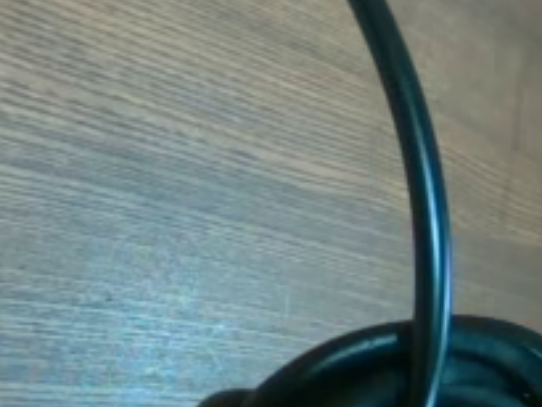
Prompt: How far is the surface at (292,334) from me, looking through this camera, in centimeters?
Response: 33.7 cm or so.

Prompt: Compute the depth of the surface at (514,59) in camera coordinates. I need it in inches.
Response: I'd estimate 18.0 in.

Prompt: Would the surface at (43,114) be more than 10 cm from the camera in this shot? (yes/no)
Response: yes

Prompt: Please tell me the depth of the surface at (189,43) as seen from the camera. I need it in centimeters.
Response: Estimated at 30.4 cm.

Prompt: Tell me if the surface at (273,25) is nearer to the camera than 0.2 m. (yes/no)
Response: no

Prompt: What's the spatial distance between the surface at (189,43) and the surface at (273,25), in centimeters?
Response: It comes to 4.4 cm.

